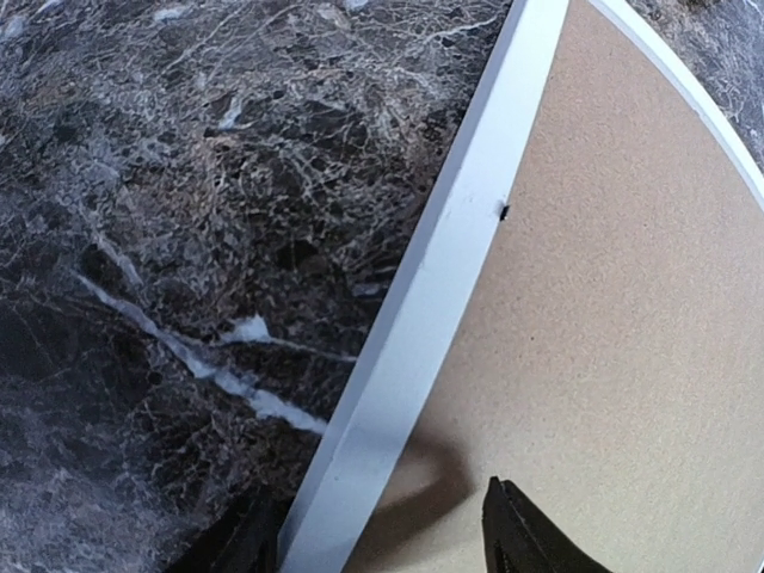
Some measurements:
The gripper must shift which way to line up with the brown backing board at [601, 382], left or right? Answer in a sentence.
To grasp the brown backing board, the jaws have to slide right.
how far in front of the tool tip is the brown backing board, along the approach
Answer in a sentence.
The remaining forward travel before the fingers are even with the brown backing board is 1.3in.
